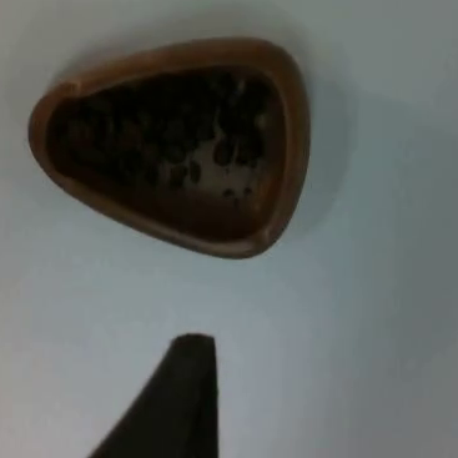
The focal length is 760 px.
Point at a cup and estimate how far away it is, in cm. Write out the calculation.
Position in the image: (296, 140)
Edge pixels: (31, 147), (308, 147)
Span in pixels = 308 - 31 = 277 px
Actual span ≈ 9.4 cm
Distance = focal length × actual span / span in pixels = 760 × 9.4 / 277 = 25.8 cm
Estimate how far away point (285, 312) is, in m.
0.287
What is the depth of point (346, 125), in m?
0.277
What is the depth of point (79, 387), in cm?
29.1
